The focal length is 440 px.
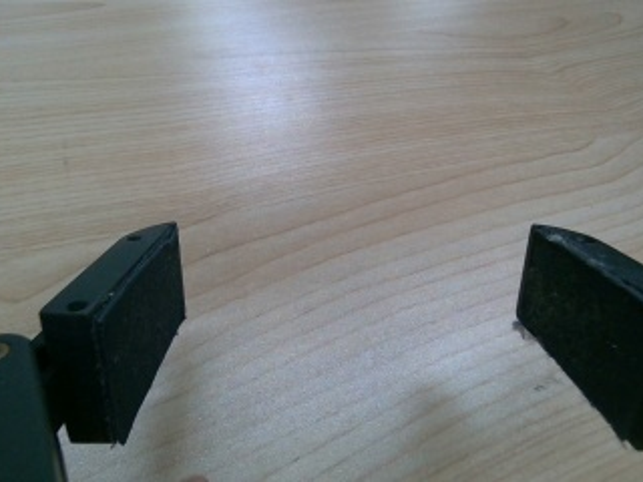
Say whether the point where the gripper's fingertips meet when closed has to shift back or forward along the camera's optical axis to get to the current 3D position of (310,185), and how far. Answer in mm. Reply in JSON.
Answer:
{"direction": "forward", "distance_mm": 42}

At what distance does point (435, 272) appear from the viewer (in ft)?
0.453

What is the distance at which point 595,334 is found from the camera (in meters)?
0.075

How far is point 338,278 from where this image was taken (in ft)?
0.434

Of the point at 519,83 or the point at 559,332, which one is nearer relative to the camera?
the point at 559,332

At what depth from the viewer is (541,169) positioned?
0.574 ft

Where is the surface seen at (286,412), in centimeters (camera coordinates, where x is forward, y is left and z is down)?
(10.7, 0.9, 4.2)

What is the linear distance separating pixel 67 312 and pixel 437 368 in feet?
0.303

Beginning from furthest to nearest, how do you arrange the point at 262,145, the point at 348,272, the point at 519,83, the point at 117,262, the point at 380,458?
the point at 519,83
the point at 262,145
the point at 348,272
the point at 380,458
the point at 117,262

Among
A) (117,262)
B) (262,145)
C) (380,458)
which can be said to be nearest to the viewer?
(117,262)

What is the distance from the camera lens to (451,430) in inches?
4.32

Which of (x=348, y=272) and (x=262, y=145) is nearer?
(x=348, y=272)

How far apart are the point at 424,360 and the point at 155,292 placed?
0.074 metres

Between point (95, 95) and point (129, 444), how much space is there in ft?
0.436

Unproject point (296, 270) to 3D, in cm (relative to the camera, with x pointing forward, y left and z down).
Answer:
(13.2, 0.8, 0.9)

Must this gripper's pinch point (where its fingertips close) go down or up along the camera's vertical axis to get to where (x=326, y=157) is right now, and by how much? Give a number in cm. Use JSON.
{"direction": "up", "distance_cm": 3.3}

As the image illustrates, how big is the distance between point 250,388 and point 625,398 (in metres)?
0.078

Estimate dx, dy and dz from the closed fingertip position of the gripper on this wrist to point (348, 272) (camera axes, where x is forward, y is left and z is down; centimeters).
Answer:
(2.2, -0.2, 0.7)

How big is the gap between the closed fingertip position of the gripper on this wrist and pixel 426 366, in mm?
40

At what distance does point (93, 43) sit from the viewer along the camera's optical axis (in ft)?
0.614

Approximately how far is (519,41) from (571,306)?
20.6 centimetres

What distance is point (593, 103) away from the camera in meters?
0.209

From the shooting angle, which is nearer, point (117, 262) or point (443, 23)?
point (117, 262)

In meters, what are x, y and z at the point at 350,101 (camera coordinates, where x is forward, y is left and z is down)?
(0.185, -0.012, -0.059)

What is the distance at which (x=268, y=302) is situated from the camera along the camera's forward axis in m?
0.124

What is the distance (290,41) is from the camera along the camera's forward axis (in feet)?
0.682

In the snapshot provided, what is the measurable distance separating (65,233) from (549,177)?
0.569ft
